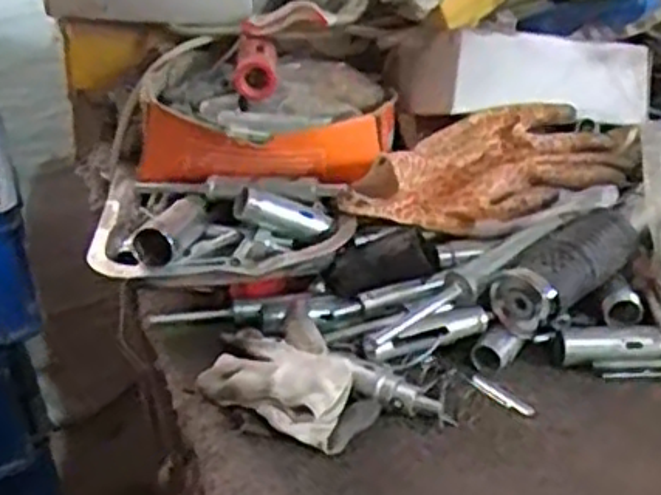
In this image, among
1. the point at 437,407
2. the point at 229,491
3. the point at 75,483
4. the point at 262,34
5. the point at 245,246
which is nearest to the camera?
the point at 229,491

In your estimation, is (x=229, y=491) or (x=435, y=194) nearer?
(x=229, y=491)

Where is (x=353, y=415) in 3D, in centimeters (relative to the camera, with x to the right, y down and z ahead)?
(1.3, 9.7, 49.8)

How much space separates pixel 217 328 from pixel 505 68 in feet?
0.931

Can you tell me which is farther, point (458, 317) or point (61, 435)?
point (61, 435)

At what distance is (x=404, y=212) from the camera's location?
2.004ft

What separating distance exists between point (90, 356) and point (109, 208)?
0.793 meters

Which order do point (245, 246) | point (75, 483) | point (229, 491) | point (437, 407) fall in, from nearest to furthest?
point (229, 491) → point (437, 407) → point (245, 246) → point (75, 483)

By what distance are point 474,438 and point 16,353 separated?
0.518 metres

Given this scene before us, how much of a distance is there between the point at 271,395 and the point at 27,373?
1.535 ft

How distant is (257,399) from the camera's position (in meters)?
0.489

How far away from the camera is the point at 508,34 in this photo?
25.20 inches

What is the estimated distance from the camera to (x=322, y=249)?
580 millimetres

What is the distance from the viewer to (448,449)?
1.597 feet

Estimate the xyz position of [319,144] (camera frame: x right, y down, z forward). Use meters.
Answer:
(-0.008, -0.072, 0.607)

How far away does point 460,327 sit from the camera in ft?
1.794

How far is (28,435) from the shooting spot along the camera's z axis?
36.49 inches

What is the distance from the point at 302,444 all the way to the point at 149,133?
268 mm

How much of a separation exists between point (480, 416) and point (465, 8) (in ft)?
1.010

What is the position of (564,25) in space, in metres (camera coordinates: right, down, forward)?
(0.173, -0.164, 0.648)

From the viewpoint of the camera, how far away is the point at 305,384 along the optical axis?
48.9 cm

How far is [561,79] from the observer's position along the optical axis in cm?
65.8

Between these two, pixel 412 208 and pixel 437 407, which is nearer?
pixel 437 407
